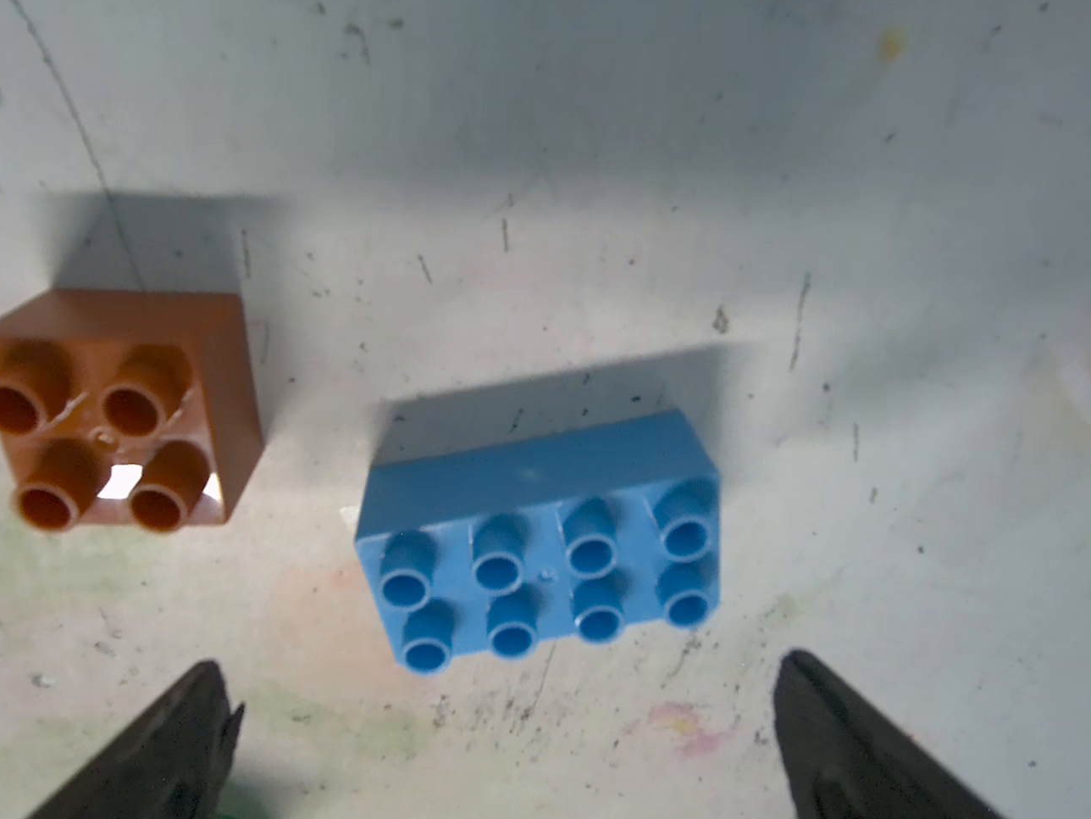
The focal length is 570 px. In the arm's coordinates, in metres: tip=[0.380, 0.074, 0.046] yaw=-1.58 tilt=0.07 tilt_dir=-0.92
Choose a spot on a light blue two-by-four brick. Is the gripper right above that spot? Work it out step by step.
Light blue two-by-four brick: pixel (538, 540)
Going straight down, the gripper lands at: (489, 618)
Error right in the picture ≈ 0.009 m
Error up in the picture ≈ 0.015 m
Picture right, in the arm's axes = (cos(yaw), sin(yaw)) = (cos(-1.58), sin(-1.58)) = (-0.009, -1.000)
Picture up, in the arm's axes = (-sin(yaw), cos(yaw)) = (1.000, -0.009)
Move = error right × picture right + error up × picture up = 0.009 × (-0.009, -1.000) + 0.015 × (1.000, -0.009) = (0.015, -0.009) m
Target = tip + move = (0.380, 0.074) + (0.015, -0.009) = (0.395, 0.065) m
Length of the move = √(0.015² + (-0.009)²) = 0.017 m
Lined up (within 0.02 m)? 0.017 < 0.02, so yes
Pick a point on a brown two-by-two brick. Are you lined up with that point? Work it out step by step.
Brown two-by-two brick: pixel (108, 409)
Going straight down, the gripper lands at: (489, 618)
Error right in the picture ≈ -0.056 m
Error up in the picture ≈ 0.043 m
Picture right, in the arm's axes = (cos(yaw), sin(yaw)) = (cos(-1.58), sin(-1.58)) = (-0.009, -1.000)
Picture up, in the arm's axes = (-sin(yaw), cos(yaw)) = (1.000, -0.009)
Move = error right × picture right + error up × picture up = -0.056 × (-0.009, -1.000) + 0.043 × (1.000, -0.009) = (0.044, 0.056) m
Target = tip + move = (0.380, 0.074) + (0.044, 0.056) = (0.424, 0.130) m
Length of the move = √(0.044² + 0.056²) = 0.071 m
Lined up (within 0.02 m)? 0.071 ≥ 0.02, so no
